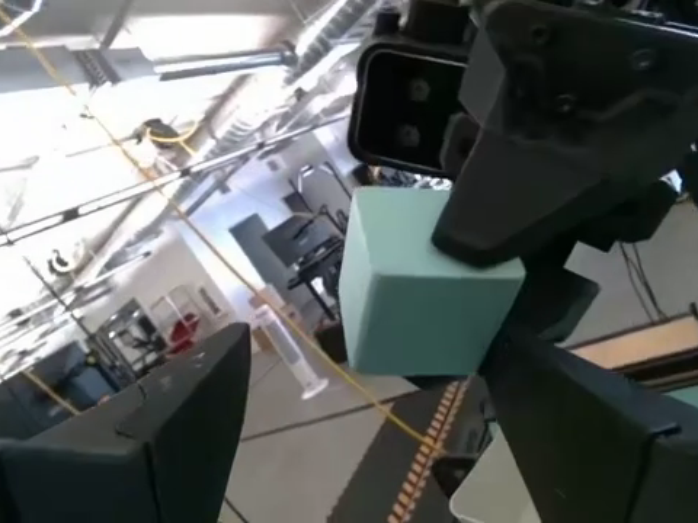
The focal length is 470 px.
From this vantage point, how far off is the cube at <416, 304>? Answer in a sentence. Measured from the camera, the cube at <416, 304> is 0.09 meters away.
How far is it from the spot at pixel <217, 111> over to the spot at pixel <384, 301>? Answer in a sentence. Measured in 3D, the distance from the spot at pixel <217, 111> to the spot at pixel <384, 301> is 4.93 meters.
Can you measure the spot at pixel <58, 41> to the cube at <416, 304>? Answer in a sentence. The direct distance between the spot at pixel <58, 41> and the cube at <416, 304> works out to 3.43 meters.
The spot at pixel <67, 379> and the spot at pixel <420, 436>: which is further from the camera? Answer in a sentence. Ranking the spot at pixel <67, 379> and the spot at pixel <420, 436> by depth, the farther comes out as the spot at pixel <67, 379>.
